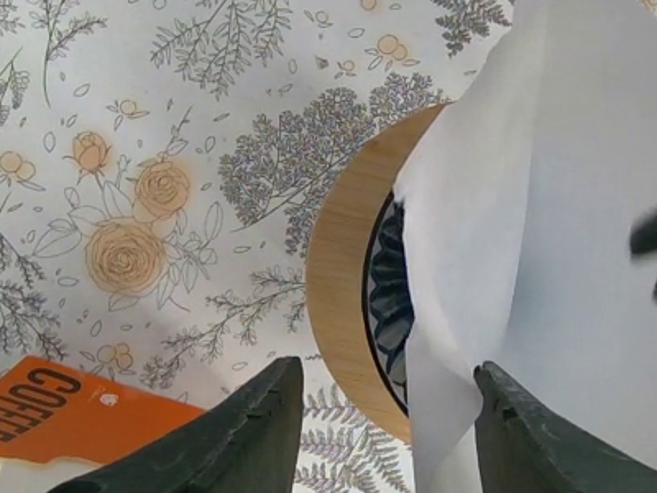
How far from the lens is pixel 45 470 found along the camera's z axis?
0.231 metres

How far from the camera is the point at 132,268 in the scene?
345 millimetres

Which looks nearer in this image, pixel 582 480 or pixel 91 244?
pixel 582 480

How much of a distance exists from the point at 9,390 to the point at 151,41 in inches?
7.24

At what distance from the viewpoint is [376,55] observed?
35.2 centimetres

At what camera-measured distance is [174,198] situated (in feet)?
1.135

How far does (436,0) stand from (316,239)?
20.7cm

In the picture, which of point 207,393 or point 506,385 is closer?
point 506,385

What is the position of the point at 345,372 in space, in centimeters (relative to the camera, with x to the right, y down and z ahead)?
(0.6, 4.1, 20.6)

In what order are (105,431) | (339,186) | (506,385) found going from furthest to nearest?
(105,431)
(339,186)
(506,385)

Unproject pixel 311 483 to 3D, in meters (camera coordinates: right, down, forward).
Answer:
(-0.009, 0.132, 0.351)

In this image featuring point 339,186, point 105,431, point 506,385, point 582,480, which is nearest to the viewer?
point 582,480

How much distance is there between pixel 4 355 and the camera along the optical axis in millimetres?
341

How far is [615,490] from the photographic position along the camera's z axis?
0.230 feet

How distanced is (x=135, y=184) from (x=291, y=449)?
0.240 meters

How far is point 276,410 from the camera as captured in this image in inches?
4.57

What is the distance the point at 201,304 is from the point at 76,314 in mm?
63

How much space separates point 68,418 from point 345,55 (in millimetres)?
227

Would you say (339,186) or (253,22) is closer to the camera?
(339,186)

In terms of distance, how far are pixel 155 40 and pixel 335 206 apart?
19.0 cm

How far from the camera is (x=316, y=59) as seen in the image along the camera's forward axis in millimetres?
350

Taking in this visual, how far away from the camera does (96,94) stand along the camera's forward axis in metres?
0.343

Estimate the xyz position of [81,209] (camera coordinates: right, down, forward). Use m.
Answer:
(-0.126, -0.018, 0.343)
